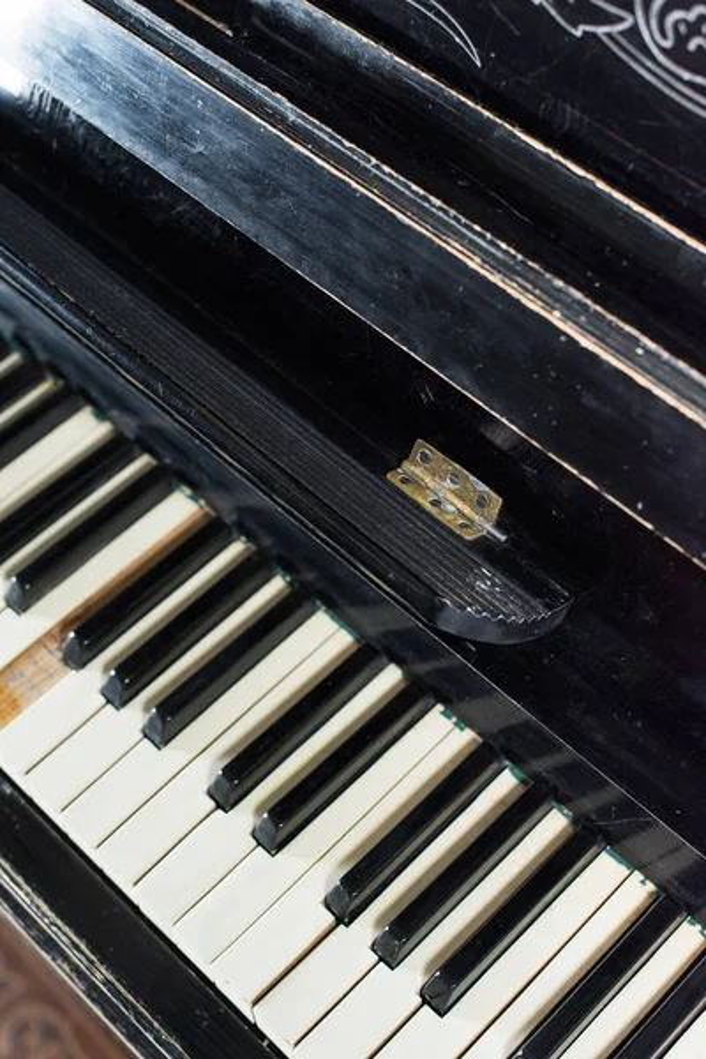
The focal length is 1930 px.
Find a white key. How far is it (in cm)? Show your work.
Position in the image: (359, 938)
Edge pixels: (239, 1005), (507, 772)
Size in the image = sqrt((507 - 239)^2 + (1005 - 772)^2) = 355 px
Real size ≈ 14.4 cm
Distance = focal length * real size / size in the image = 1930 * 14.4 / 355 = 78.3 cm
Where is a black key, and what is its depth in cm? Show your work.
Position in the image: (509, 922)
Edge pixels: (429, 1005), (593, 835)
Size in the image = sqrt((593 - 429)^2 + (1005 - 835)^2) = 236 px
Real size ≈ 9.5 cm
Distance = focal length * real size / size in the image = 1930 * 9.5 / 236 = 77.7 cm
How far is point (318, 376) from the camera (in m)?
0.787
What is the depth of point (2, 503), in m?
0.884
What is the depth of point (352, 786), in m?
0.808
